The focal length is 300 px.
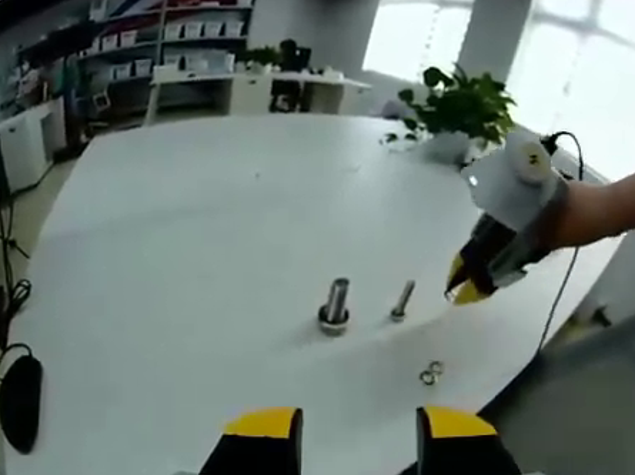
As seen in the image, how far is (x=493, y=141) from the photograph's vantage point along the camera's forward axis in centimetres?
94.9

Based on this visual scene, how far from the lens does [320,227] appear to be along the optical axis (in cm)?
50.8

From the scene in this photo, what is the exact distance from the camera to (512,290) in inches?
17.42

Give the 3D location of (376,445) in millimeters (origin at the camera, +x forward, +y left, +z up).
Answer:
(225, -49, -189)

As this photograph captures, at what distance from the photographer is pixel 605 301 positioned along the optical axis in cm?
152.4

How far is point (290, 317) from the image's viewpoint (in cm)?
34.4

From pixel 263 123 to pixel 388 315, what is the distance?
2.885ft

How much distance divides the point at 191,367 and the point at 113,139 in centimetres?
93.5

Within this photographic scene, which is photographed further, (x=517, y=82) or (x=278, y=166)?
(x=517, y=82)

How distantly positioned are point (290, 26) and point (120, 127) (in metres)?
3.329

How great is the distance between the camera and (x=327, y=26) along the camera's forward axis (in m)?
4.539

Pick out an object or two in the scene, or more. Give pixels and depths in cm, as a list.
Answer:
- table (193, 213): 50.0 cm
- stud (403, 301): 34.3 cm
- spare washers (430, 375): 29.2 cm

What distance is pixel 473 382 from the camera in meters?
0.287

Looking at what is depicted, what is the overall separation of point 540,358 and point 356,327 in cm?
28.0

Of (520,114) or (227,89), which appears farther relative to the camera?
(227,89)

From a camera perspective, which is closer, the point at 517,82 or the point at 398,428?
the point at 398,428

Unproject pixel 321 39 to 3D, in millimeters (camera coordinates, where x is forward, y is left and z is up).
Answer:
(4730, 41, 3682)

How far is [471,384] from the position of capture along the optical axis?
285 millimetres
